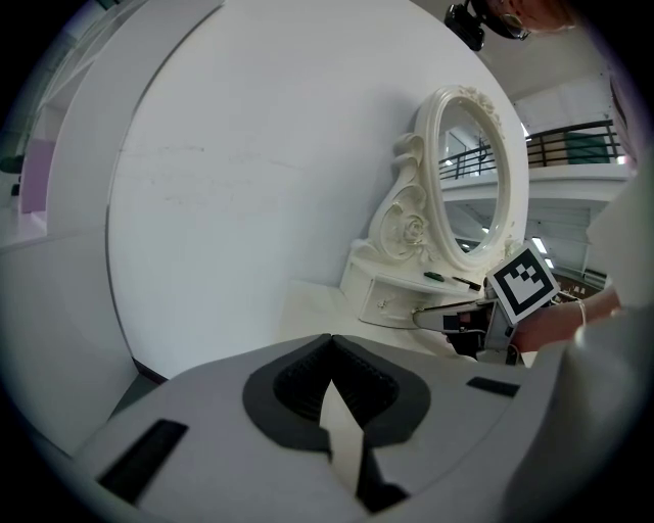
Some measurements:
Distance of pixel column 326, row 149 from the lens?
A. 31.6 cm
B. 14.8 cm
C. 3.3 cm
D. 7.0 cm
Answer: A.
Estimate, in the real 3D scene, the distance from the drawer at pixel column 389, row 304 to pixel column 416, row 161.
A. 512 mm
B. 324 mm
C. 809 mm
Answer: B.
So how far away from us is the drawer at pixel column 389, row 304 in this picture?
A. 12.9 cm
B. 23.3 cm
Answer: B.
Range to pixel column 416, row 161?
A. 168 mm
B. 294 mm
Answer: B.
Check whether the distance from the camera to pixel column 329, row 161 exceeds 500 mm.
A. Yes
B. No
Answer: B.
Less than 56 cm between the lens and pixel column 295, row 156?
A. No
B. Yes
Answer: B.
